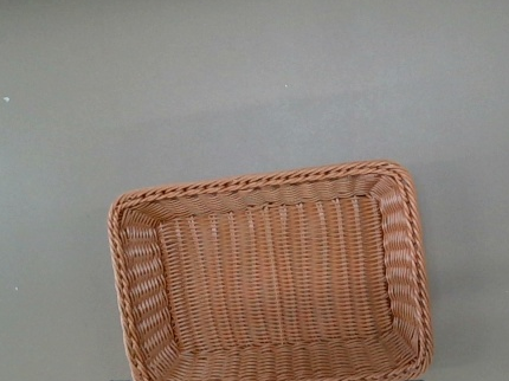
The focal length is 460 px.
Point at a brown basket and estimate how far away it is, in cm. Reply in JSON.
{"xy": [268, 283], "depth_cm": 55.4}
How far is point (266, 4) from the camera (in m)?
0.535
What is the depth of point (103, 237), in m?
0.573
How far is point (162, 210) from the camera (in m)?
0.530
